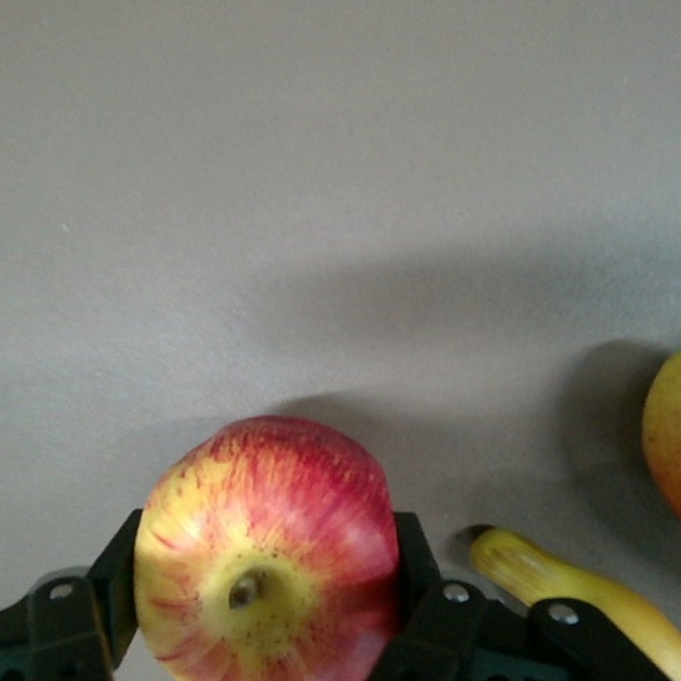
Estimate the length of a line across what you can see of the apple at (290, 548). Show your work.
Actual size ≈ 6.2 cm
Edges: (135, 548), (397, 548)
Size in pixels = 397 - 135 = 262 px
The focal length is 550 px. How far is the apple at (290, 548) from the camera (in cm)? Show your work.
Depth = focal length × actual size / size in pixels = 550 × 6.2 / 262 = 13.0 cm
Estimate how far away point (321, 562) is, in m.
0.121
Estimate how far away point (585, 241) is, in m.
0.183
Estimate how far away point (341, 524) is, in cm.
12.3
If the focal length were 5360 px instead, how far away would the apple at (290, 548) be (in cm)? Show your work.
Depth = focal length × actual size / size in pixels = 5360 × 6.2 / 262 = 126.8 cm
